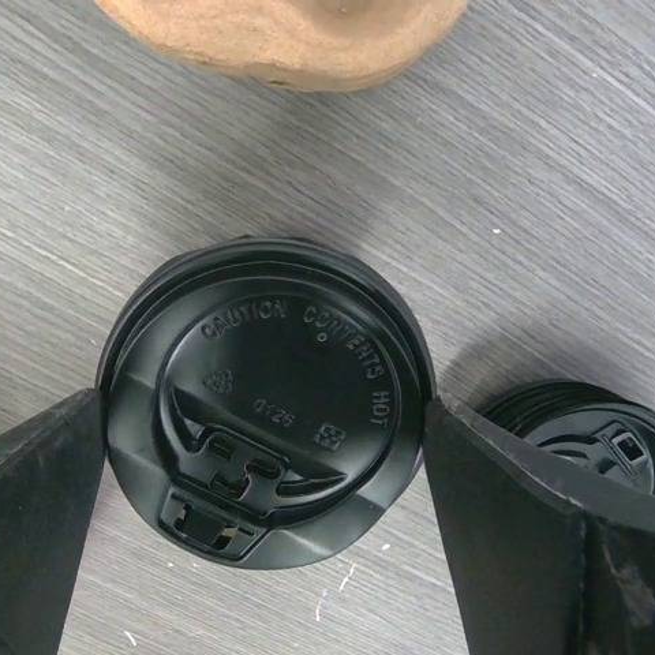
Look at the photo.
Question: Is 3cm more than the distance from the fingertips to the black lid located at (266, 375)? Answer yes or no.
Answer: Yes.

